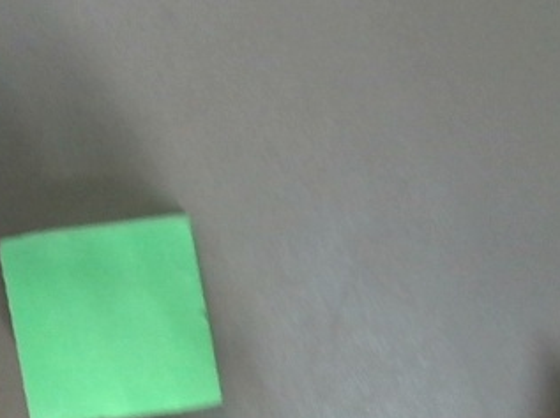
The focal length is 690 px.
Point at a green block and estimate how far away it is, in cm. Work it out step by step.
Location: (112, 327)
Opposite edges: (15, 338), (203, 305)
Apparent size = sqrt((203 - 15)^2 + (338 - 305)^2) = 191 px
True size: about 5.8 cm
Distance = focal length * true size / apparent size = 690 * 5.8 / 191 = 21.0 cm
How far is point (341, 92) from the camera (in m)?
0.267
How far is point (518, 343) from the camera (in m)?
0.275
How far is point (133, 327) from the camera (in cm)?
20.8
